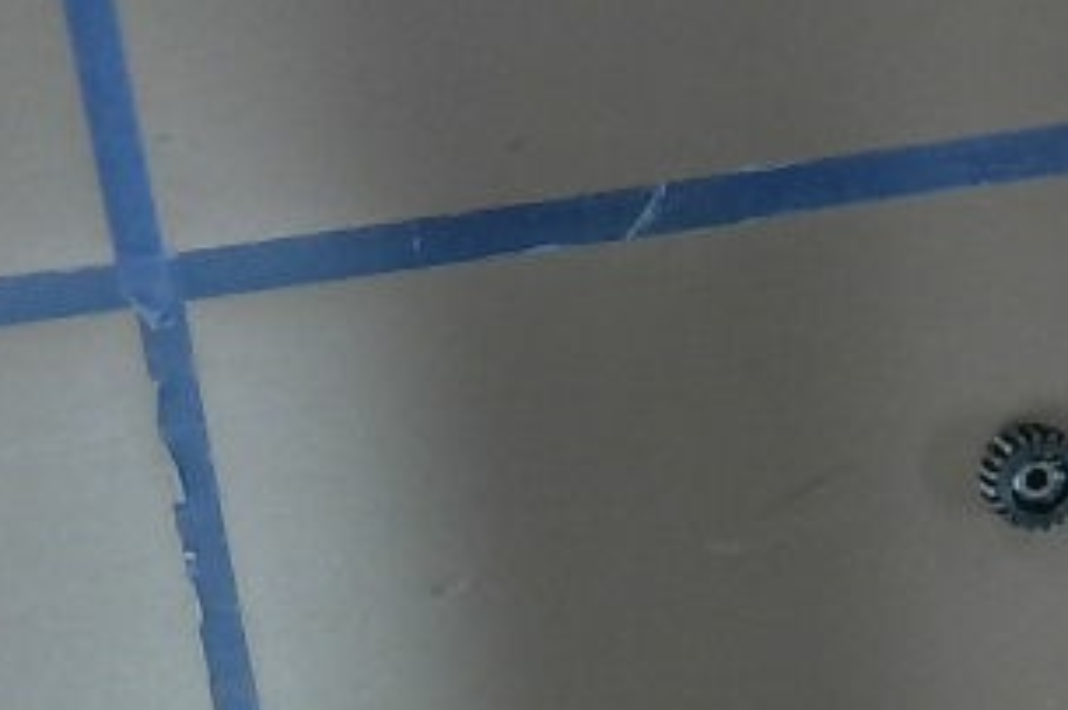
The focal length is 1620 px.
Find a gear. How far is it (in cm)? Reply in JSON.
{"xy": [1038, 463], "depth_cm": 34.6}
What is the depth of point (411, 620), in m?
0.356
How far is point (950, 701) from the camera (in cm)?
36.2
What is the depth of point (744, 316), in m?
0.337
